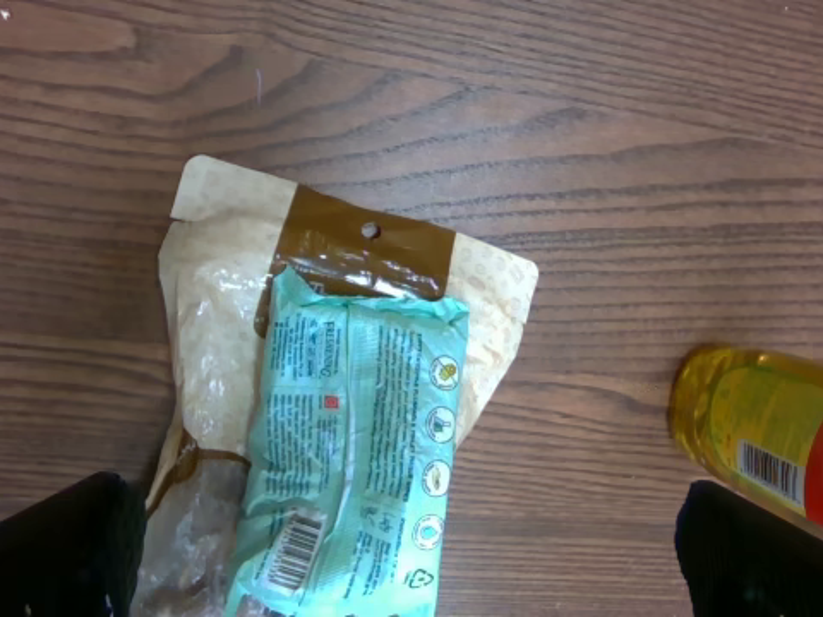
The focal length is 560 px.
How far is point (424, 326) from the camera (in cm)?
21.1
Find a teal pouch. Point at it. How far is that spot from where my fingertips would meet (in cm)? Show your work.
Where the fingertips would meet: pixel (396, 507), depth ~ 9.5 cm
Teal pouch: pixel (364, 353), depth ~ 20.0 cm
Ahead = object depth - fingertip depth = 20.0 - 9.5 = 10.5 cm
Right of the fingertips ~ -1.3 cm
Down from the fingertips ~ -1.8 cm
Distance = sqrt(ahead**2 + right**2 + down**2) = sqrt(10.5**2 + (-1.3)**2 + (-1.8)**2) = 10.7 cm
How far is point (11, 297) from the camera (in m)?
0.22
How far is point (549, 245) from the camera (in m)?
0.25
